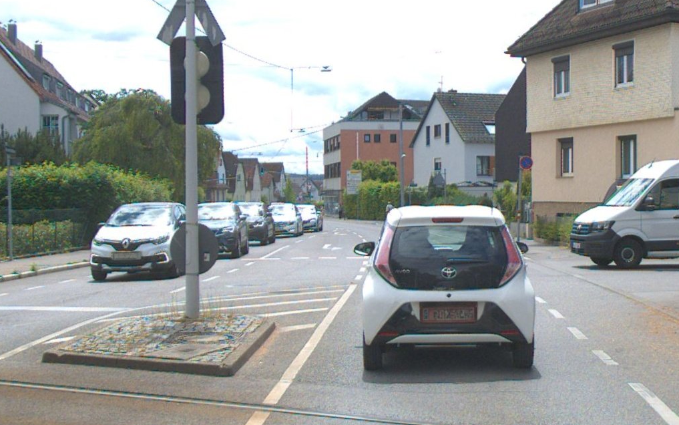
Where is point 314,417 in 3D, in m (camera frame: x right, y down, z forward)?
(-0.19, 1.47, 8.19)

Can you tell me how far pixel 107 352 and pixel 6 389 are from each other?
56.6 inches

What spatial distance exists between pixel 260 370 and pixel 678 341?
484cm

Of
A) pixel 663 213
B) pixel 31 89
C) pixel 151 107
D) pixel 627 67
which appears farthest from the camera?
pixel 31 89

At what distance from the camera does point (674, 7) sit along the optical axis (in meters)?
32.3

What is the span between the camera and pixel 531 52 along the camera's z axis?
3987 cm

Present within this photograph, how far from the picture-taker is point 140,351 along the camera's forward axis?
10.7 metres

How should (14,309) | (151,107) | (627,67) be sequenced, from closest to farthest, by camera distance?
1. (14,309)
2. (627,67)
3. (151,107)

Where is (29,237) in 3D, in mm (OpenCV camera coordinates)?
(-9100, 711, 32797)

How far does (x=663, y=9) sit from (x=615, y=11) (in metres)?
3.11

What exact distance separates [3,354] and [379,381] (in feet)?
14.3

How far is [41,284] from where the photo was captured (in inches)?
912

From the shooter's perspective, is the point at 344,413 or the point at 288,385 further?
the point at 288,385

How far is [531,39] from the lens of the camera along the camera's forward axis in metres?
40.4

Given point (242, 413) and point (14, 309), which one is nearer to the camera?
point (242, 413)

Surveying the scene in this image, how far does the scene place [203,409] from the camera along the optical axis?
8385 mm

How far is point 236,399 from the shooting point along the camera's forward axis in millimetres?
8682

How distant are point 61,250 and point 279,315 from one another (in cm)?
2296

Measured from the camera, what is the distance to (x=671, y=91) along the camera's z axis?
1292 inches

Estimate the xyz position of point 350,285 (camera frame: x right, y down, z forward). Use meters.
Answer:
(0.23, 1.31, 20.44)

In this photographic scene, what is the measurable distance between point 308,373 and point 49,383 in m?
2.25

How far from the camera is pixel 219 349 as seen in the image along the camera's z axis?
10729 mm
